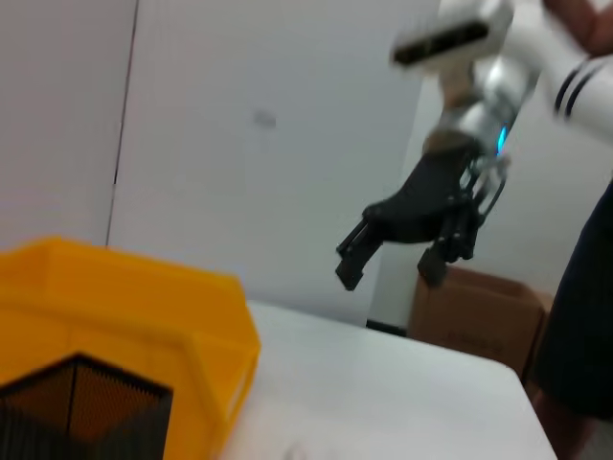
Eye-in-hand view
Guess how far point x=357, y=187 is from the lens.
837 mm or so.

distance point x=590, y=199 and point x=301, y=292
That's roughly 2517 mm.

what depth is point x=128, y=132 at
Somewhere near 858 mm.

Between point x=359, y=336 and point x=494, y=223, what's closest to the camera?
Point x=359, y=336, it seems.

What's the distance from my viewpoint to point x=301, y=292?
The camera is 875 mm from point x=301, y=292.

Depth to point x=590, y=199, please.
2926 mm, roughly.

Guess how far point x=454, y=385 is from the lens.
Somewhere near 698 mm.

